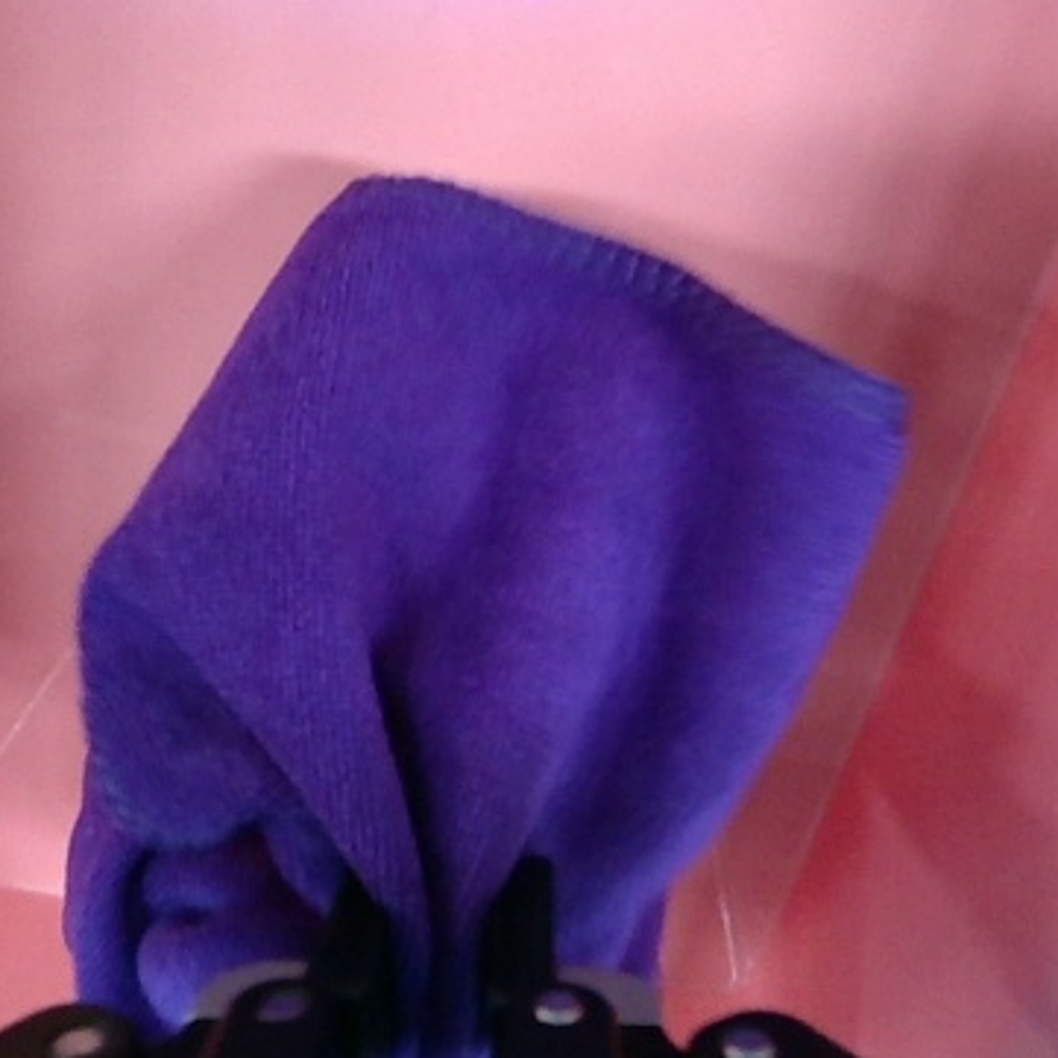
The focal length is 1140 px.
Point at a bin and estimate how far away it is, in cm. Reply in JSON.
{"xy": [1047, 104], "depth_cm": 19.0}
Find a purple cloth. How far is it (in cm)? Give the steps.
Location: (476, 581)
Opposite edges: (128, 519), (711, 839)
Size in the image = sqrt((711 - 128)^2 + (839 - 519)^2) = 665 px
True size: about 8.8 cm
Distance from the camera = focal length * true size / size in the image = 1140 * 8.8 / 665 = 15.1 cm
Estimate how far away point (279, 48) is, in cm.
18.8
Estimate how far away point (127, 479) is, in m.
0.232
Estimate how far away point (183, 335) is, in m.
0.215
